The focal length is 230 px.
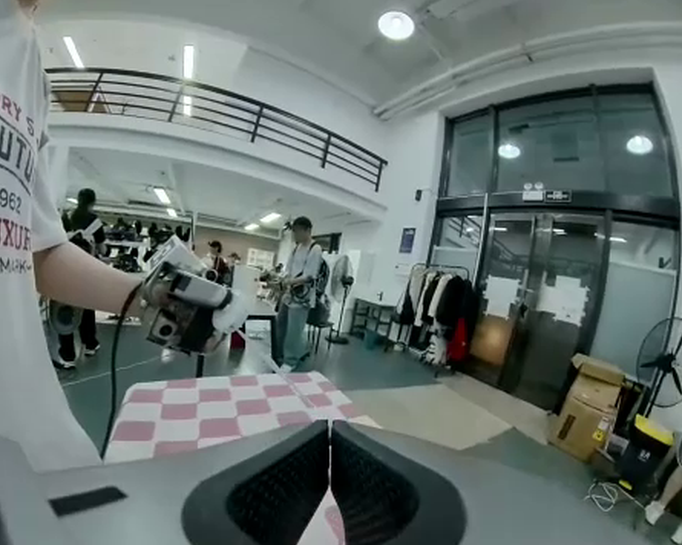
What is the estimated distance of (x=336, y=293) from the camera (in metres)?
4.127

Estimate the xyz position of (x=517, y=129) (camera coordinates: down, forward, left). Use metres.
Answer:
(-2.355, 2.962, -2.744)

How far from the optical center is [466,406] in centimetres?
203.5

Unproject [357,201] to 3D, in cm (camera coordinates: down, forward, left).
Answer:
(-136.1, 441.0, -32.1)

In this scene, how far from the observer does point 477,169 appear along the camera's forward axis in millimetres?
3487

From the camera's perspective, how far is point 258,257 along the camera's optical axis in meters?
6.380

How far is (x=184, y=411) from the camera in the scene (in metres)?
0.424

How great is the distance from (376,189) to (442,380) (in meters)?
3.826

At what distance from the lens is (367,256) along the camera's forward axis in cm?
472.4

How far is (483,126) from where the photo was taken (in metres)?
3.434

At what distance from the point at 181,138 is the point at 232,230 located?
11.395 feet

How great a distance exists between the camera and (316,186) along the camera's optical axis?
12.902 feet

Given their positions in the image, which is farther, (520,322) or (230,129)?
(230,129)

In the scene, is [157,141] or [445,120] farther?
[445,120]

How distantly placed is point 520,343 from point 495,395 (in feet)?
2.448

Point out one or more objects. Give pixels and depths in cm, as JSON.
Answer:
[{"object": "checked cloth", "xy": [226, 401], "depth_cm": 50.1}]

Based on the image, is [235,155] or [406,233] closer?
[235,155]

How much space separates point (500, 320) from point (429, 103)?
416.3 centimetres
